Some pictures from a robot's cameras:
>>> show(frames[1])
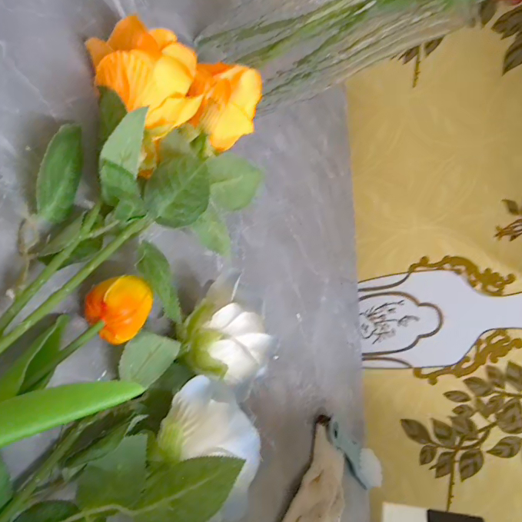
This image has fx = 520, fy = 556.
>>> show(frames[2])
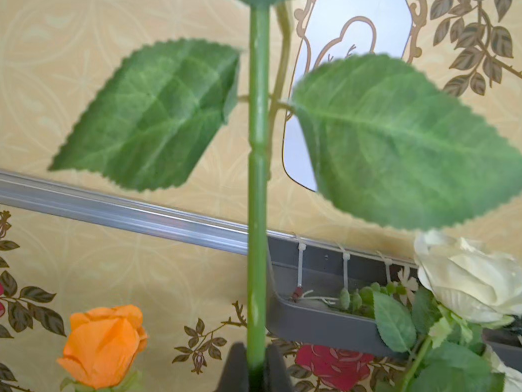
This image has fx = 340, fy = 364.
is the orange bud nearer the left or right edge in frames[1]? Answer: Left.
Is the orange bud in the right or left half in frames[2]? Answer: Left.
